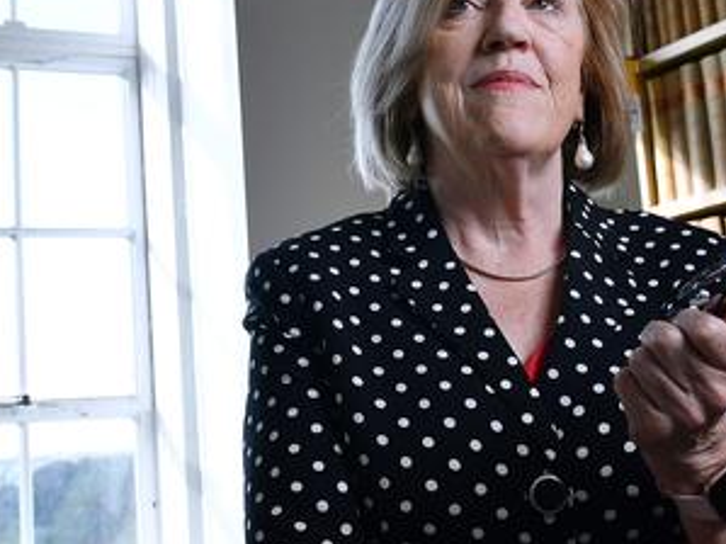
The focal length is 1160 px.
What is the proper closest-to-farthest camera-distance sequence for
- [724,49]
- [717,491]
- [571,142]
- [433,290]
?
1. [717,491]
2. [433,290]
3. [571,142]
4. [724,49]

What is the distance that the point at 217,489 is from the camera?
2.72 metres

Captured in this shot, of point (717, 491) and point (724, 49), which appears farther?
point (724, 49)

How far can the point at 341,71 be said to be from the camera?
9.01 feet

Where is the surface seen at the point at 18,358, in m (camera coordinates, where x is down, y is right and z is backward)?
(0.21, -0.85, -2.84)

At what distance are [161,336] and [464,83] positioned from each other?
205 cm

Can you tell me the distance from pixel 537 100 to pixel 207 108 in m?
1.87

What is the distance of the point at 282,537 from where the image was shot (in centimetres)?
85

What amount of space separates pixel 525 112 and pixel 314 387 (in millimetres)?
299

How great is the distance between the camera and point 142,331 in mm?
2981

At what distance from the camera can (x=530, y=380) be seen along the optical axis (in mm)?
923

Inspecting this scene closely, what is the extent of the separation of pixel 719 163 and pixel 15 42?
5.81 feet

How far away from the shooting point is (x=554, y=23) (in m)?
1.05

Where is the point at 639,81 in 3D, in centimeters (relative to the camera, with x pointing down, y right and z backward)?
(-40, 59, -247)

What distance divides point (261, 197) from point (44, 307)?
692mm

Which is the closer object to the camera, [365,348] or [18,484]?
[365,348]

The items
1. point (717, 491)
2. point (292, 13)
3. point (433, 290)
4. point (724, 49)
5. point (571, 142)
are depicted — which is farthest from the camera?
point (292, 13)

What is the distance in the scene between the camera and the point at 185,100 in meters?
2.92

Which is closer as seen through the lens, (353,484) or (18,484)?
(353,484)

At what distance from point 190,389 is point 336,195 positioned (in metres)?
0.61

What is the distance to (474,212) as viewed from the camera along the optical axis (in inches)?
40.7

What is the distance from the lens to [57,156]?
2990 mm

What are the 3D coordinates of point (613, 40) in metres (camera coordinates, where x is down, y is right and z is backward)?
(-0.22, 0.24, -1.13)
